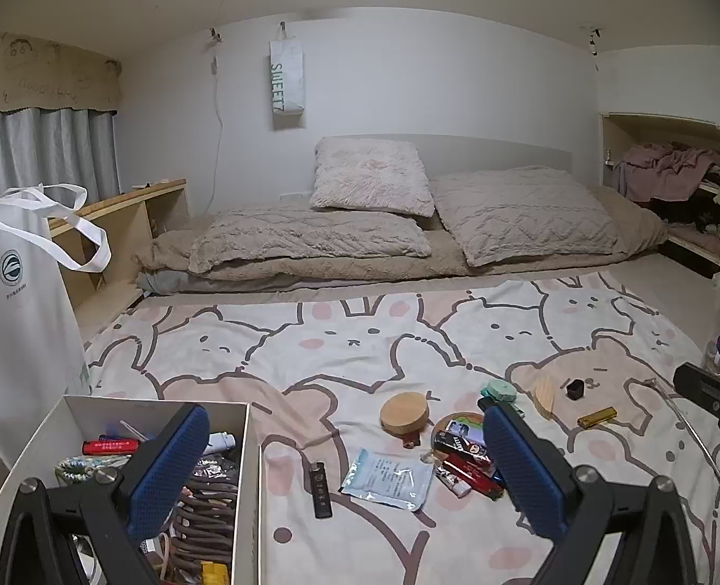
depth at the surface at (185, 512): 7.7 inches
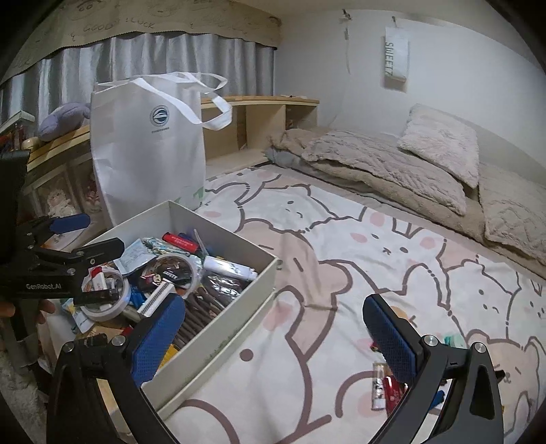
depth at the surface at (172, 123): 13.8 inches
